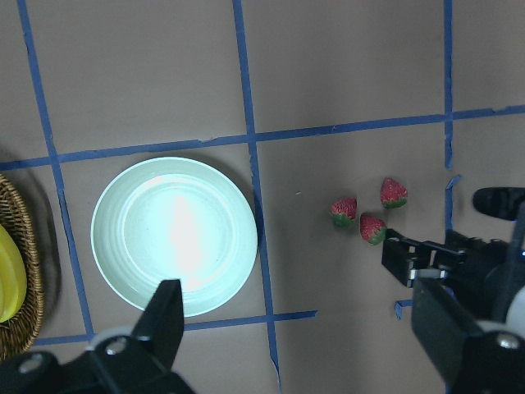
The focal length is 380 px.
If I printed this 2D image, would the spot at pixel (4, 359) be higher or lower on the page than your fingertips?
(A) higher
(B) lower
(B)
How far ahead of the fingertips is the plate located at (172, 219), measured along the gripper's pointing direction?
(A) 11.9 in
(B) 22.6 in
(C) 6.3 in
(A)
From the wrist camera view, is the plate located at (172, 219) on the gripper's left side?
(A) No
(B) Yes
(B)
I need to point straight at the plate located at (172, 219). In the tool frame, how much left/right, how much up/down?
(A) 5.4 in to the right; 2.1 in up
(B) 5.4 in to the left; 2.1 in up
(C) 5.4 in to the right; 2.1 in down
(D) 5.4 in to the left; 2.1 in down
(D)
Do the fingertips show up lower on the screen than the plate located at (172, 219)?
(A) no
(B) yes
(B)
